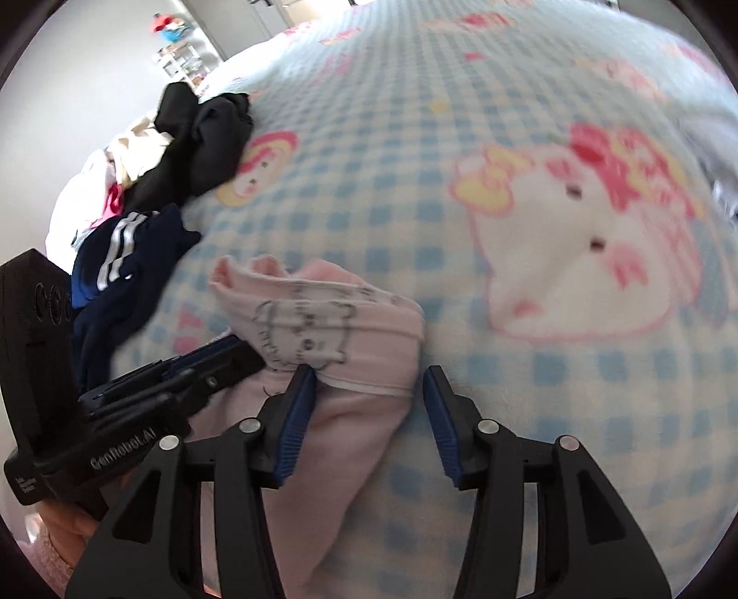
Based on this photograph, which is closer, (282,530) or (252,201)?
(282,530)

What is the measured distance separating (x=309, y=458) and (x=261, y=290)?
7.4cm

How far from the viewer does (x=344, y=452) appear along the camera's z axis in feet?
0.320

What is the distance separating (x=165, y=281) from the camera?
211 millimetres

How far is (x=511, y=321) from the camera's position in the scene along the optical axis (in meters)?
0.107

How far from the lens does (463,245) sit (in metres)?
0.131

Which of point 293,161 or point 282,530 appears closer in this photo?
point 282,530

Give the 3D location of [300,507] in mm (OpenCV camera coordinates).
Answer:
(-27, 87, 92)

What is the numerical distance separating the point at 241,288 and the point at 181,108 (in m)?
0.377

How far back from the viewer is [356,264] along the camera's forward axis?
0.148 meters

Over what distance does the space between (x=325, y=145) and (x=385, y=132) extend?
5.6 centimetres

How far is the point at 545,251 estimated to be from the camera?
11.4 cm

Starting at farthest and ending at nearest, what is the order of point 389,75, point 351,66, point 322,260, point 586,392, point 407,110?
point 351,66 > point 389,75 > point 407,110 > point 322,260 > point 586,392

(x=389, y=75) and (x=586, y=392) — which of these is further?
(x=389, y=75)

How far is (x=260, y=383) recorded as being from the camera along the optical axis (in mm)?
125

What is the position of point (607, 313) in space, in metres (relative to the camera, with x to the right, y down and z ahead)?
(0.104, 0.006, 0.089)

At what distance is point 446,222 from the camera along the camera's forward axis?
0.463ft

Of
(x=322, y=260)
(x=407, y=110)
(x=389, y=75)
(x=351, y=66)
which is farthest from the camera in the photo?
(x=351, y=66)

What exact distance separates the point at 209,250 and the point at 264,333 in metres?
0.140

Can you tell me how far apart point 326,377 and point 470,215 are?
0.351 ft

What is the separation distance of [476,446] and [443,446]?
1.2cm

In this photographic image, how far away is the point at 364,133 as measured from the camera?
0.212 m

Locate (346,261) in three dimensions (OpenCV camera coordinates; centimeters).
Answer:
(-1.1, -2.0, 15.1)
